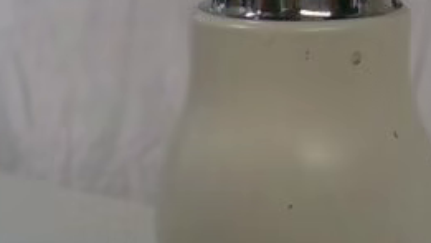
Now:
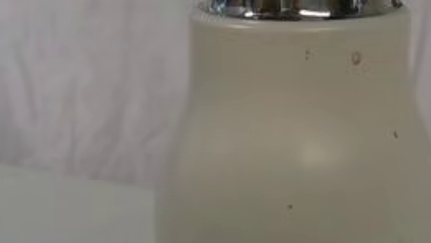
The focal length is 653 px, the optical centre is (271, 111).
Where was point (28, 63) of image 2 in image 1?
[28, 72]
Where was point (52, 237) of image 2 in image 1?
out of view
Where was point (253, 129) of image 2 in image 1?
moved
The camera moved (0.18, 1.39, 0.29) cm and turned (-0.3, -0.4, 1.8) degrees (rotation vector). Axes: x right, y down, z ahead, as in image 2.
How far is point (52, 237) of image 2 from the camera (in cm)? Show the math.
Match in image 1: out of view, so can't triangulate
Depth by eye: about 48.1 cm
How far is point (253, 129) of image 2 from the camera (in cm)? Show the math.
Match in image 1: it moved, so can't triangulate
Depth by eye: about 12.4 cm
